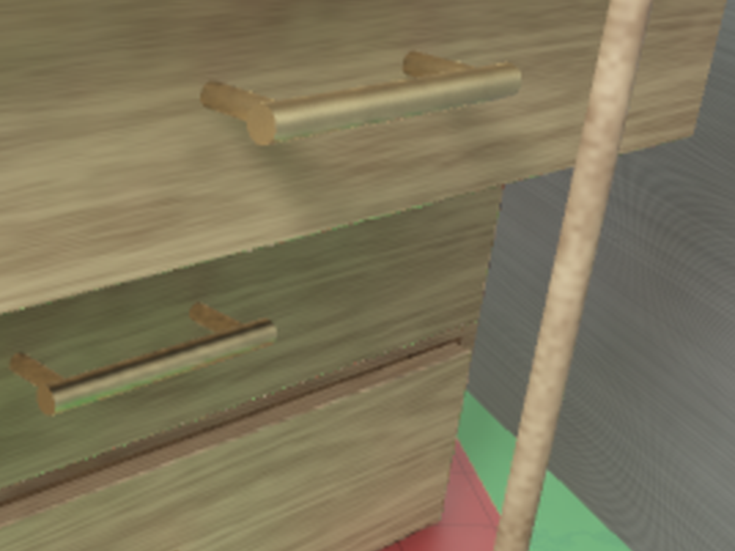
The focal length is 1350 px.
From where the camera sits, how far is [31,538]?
508 millimetres

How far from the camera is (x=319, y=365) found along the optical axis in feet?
2.02

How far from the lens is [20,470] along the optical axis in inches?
19.35

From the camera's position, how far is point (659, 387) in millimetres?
1226

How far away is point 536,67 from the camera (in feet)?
1.65

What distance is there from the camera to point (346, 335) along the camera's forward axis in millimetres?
624

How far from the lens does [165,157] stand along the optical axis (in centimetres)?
37.7

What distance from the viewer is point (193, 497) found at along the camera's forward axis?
577 mm
